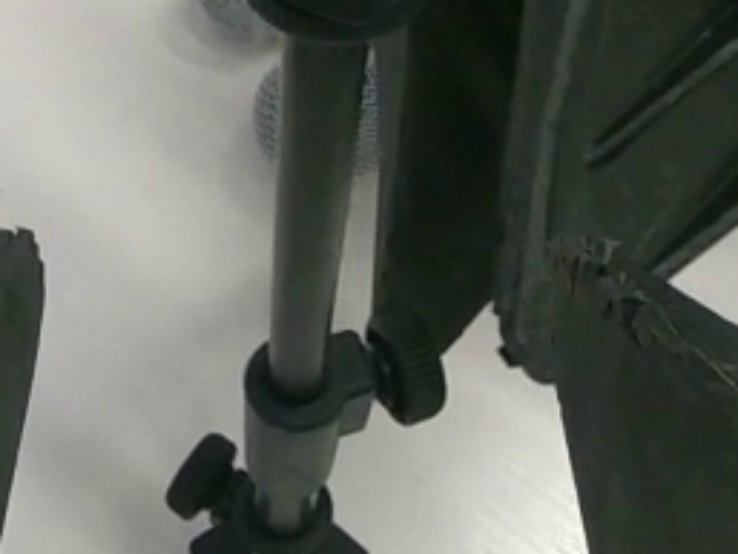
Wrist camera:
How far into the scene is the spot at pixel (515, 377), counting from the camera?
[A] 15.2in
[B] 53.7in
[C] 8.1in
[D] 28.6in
[A]
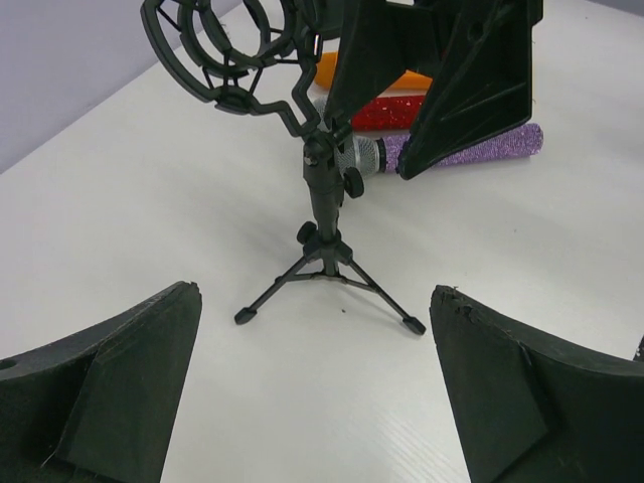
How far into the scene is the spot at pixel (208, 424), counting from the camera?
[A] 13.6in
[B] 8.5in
[A]
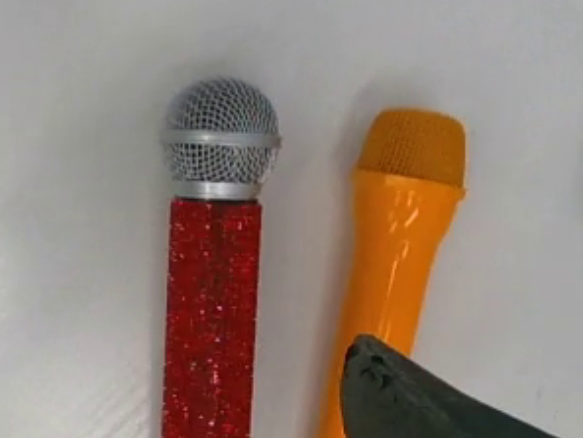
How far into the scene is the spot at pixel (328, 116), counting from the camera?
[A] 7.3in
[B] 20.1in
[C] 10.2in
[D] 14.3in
[D]
